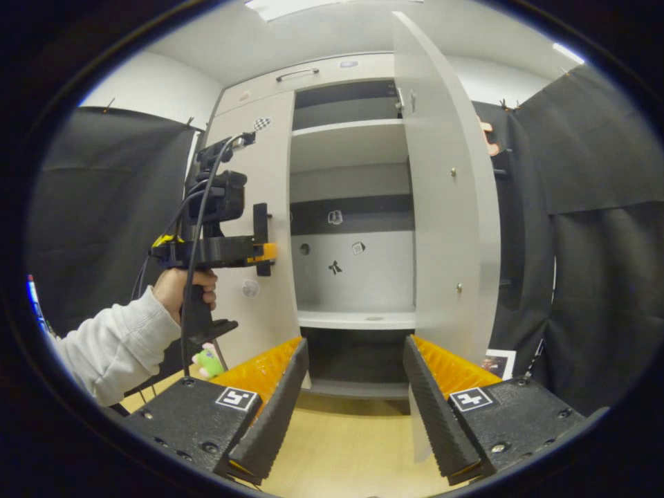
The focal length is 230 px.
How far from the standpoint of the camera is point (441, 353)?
0.312 ft

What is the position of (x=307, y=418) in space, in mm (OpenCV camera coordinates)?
(-52, 319, 263)

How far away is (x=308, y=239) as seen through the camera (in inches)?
16.93

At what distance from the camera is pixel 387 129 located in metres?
0.238

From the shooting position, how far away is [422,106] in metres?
0.113

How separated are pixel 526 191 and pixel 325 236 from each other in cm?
53.9

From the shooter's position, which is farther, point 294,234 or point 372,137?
point 294,234

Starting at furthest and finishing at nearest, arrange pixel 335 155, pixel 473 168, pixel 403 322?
pixel 335 155
pixel 403 322
pixel 473 168

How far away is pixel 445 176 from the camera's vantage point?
0.096 m

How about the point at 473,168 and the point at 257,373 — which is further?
the point at 257,373

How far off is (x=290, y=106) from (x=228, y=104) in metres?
0.141

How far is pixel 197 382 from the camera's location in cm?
6.4

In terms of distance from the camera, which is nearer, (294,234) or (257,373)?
(257,373)

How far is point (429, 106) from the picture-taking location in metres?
0.097

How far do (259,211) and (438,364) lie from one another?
0.217m

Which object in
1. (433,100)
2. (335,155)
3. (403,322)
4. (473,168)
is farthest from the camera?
(335,155)

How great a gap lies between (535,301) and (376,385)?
1.691 feet

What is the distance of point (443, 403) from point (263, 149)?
0.313 meters

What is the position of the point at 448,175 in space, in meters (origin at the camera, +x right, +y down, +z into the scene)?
(0.056, -0.042, 0.092)

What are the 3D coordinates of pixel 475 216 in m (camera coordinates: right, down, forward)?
(0.051, -0.014, 0.067)

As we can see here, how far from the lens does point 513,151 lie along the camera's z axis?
39.7cm

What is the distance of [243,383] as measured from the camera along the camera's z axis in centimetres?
7.9

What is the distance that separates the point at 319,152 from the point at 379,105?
145 millimetres
